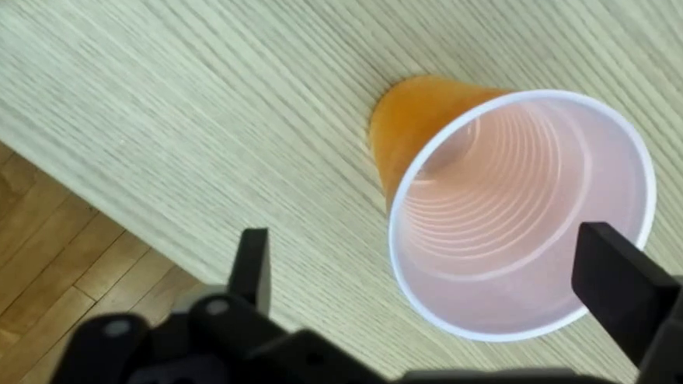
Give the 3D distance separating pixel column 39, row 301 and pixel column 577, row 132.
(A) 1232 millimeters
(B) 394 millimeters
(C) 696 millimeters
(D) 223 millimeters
A
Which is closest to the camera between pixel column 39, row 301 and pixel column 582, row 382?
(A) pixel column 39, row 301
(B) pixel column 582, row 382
B
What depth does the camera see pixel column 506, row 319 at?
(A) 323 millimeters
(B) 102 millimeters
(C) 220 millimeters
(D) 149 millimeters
C
